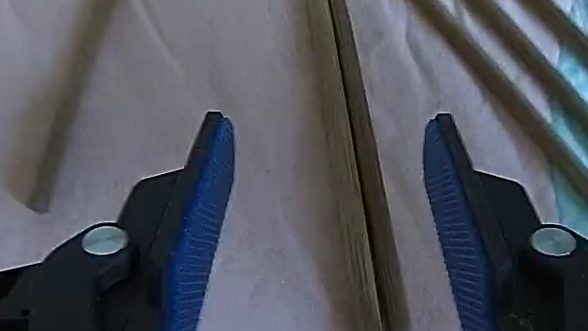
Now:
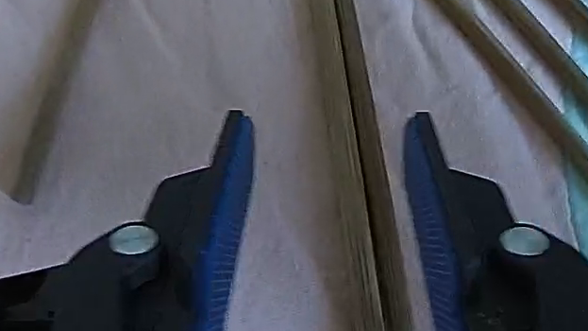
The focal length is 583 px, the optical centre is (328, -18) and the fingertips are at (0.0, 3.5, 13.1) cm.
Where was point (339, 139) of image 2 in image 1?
[337, 148]
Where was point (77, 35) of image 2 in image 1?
[87, 51]
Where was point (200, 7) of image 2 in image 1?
[204, 24]
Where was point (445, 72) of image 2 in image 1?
[438, 85]
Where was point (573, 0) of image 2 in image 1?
[560, 14]
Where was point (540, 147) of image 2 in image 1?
[528, 155]
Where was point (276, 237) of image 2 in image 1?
[280, 241]
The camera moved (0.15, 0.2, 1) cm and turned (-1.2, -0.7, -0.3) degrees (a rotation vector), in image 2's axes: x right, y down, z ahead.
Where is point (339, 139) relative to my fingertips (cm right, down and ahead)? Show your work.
Match in image 1: (337, 148)
Lens distortion: small
Corrected for the turn = (337, 148) rotated by (1.2, 0.7, 0.3) degrees = (343, 135)
Disparity in x = 343 - 339 = 4 px, too small to triangulate
Estimated depth ≈ 16.5 cm
Right of the camera = (x - centre x) × depth / focal length = (339 - 328) × 16.5 / 583 = 0.3 cm
Down from the camera = (y - centre y) × depth / focal length = (139 - (-18)) × 16.5 / 583 = 4.4 cm
Offset = (right, down, depth) - fingertips = (0.3, 4.4, 16.5) - (0.0, 3.5, 13.1) = (0.3, 0.9, 3.4) cm
Between the fingers? no
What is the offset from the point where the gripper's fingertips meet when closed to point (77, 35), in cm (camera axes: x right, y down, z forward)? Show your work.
Match in image 1: (87, 51)
Lens distortion: large, but it has little effect on this depth
Corrected for the turn = (87, 51) rotated by (1.2, 0.7, 0.3) degrees = (96, 37)
Disparity in x = 96 - 77 = 19 px
Pixels from centre = 96 - 328 = -232 px
Depth = (focal length × move right - pixels from centre × move ahead) / disparity = (583 × 0.15 - (-232) × 1) / 19 = (87.45 - (-232)) / 19 = 319.45 / 19 = 16.8 cm
Right of the camera ≈ -7.8 cm
Down from the camera ≈ 1.6 cm
Offset = (right, down, depth) - fingertips = (-7.8, 1.6, 16.8) - (0.0, 3.5, 13.1) = (-7.8, -1.9, 3.7) cm
Between the fingers? no
